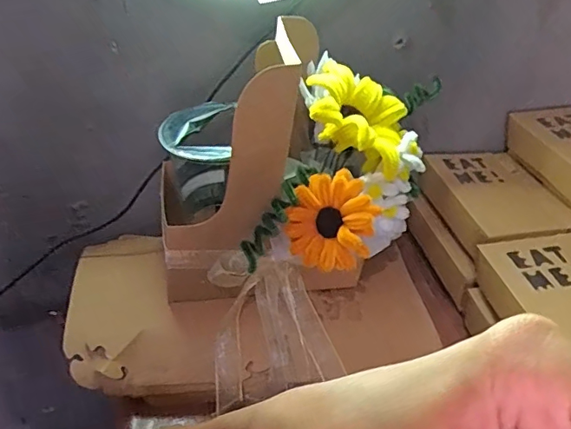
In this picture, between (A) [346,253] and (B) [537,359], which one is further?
(A) [346,253]

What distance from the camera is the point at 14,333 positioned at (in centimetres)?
61.2

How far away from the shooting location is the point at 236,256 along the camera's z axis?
16.68 inches

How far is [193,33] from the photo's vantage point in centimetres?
48.1

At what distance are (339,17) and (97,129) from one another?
0.847ft

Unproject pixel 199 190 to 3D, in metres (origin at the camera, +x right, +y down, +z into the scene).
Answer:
(-0.080, -0.022, 0.469)

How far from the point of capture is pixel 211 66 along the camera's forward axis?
0.519m

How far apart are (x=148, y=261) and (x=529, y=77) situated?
0.480 metres

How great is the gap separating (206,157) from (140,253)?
0.194 m

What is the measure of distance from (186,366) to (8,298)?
282mm

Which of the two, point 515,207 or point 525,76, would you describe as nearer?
point 515,207

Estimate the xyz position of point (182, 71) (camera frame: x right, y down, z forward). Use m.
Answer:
(-0.106, -0.147, 0.521)

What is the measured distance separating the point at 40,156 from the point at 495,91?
51.0 cm

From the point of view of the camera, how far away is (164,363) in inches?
16.82

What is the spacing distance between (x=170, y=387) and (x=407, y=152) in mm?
275

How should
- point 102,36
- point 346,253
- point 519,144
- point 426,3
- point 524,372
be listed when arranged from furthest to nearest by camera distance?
point 519,144
point 426,3
point 102,36
point 346,253
point 524,372

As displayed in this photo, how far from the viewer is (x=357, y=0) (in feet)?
1.561

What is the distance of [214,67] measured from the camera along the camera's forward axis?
1.703 ft

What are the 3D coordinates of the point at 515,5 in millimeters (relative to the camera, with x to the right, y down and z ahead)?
(242, -220, 537)

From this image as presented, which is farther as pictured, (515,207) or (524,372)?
(515,207)

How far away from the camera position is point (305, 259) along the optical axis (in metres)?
0.387

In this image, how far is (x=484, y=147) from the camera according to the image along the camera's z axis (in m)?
0.639

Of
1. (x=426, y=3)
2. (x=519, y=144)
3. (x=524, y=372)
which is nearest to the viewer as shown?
(x=524, y=372)
